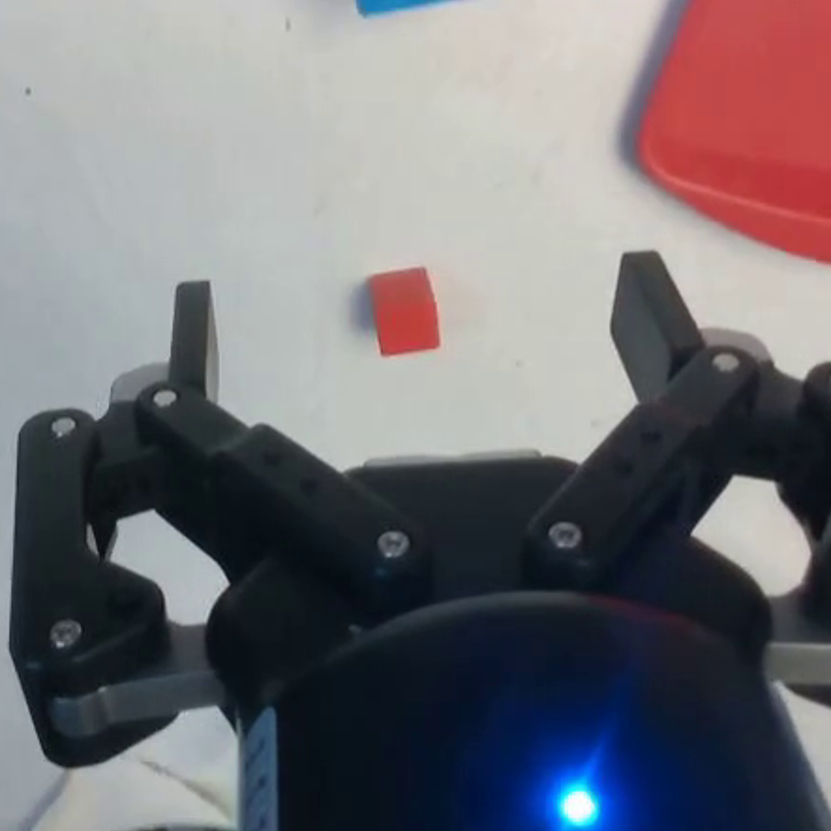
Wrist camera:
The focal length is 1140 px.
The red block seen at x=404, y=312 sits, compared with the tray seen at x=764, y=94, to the left in the photo.
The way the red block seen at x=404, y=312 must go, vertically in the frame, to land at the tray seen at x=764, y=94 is up.
